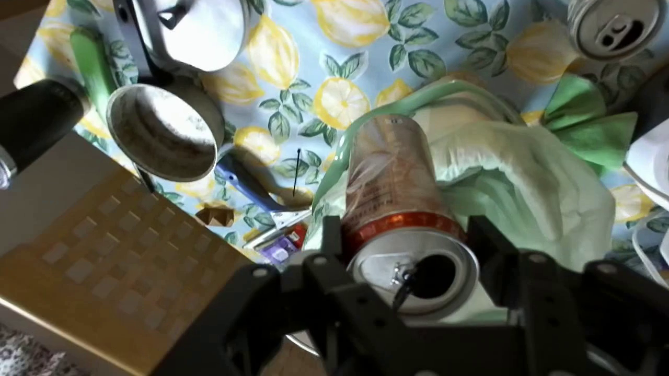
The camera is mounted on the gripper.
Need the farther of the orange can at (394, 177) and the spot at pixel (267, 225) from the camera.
The spot at pixel (267, 225)
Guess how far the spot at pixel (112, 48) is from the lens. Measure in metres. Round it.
0.52 metres
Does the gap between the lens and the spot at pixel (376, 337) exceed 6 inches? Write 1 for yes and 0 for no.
0
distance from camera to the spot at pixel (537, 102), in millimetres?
461 millimetres
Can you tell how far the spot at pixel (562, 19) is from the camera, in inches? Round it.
14 inches
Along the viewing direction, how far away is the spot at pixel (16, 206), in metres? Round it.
0.78 metres
